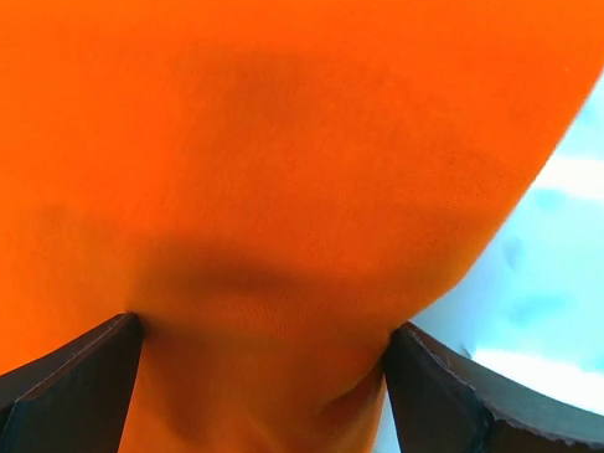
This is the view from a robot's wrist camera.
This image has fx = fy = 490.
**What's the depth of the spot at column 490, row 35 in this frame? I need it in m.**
0.128 meters.

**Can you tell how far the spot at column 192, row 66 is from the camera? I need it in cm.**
That's 13.9 centimeters.

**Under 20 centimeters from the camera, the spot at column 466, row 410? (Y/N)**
Y

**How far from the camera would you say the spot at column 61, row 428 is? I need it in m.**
The depth is 0.091 meters.

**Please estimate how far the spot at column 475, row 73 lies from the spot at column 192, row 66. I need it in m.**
My estimate is 0.078 meters.

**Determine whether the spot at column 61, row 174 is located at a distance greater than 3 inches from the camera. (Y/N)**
Y

